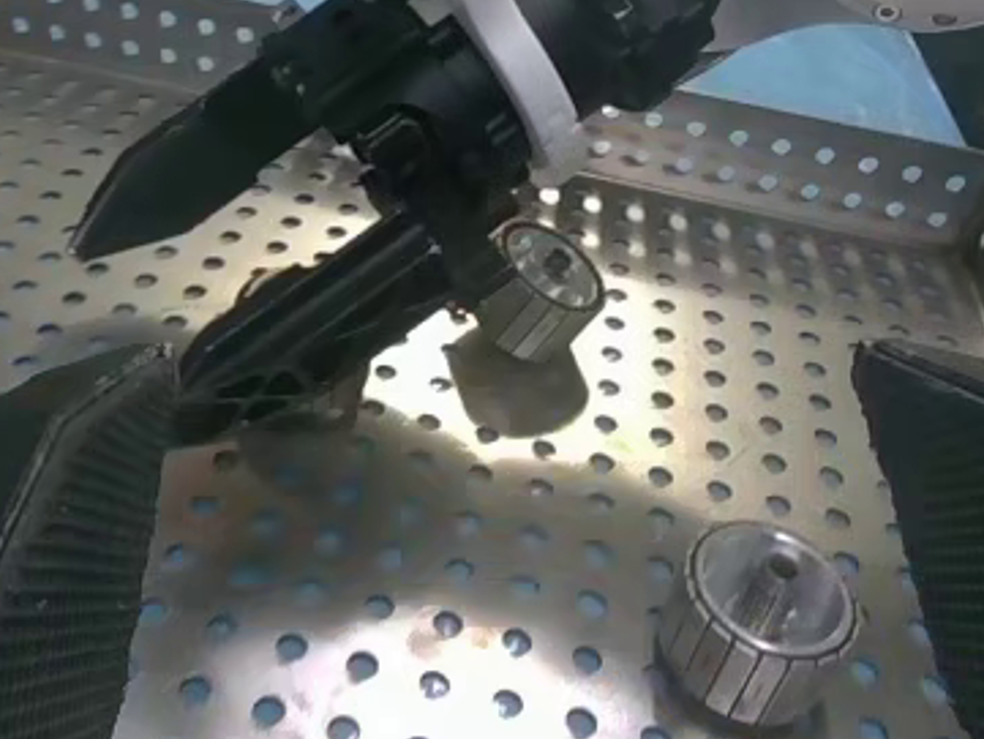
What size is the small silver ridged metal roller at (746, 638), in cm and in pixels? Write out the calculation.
Physical span ≈ 3.8 cm
Endpoints: (706, 705), (803, 544)
Span in the image = sqrt((803 - 706)^2 + (705 - 544)^2) = 188 px
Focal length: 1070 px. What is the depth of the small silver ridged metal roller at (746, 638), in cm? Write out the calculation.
Distance from the camera = focal length * physical span / span in the image = 1070 * 3.8 / 188 = 21.6 cm
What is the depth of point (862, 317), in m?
0.329
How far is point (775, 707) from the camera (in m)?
0.204
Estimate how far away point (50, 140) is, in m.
0.354
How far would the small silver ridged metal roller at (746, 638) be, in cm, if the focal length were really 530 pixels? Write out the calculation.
Distance from the camera = focal length * physical span / span in the image = 530 * 3.8 / 188 = 10.7 cm
